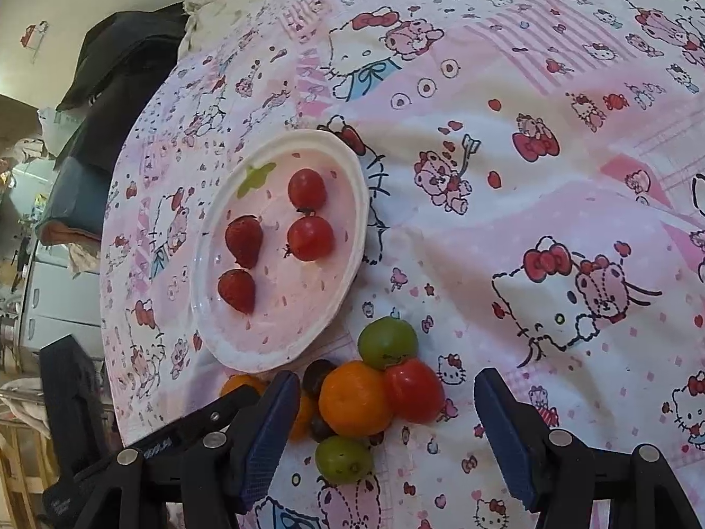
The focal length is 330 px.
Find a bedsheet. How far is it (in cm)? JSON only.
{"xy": [584, 131], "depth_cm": 14.1}
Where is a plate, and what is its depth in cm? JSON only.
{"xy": [298, 296], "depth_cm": 24.2}
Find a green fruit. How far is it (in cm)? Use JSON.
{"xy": [387, 341], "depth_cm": 17.3}
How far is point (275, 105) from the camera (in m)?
0.292
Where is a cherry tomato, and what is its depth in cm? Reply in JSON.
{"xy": [307, 191], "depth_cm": 23.1}
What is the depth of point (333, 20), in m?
0.275
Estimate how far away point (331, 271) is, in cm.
22.9
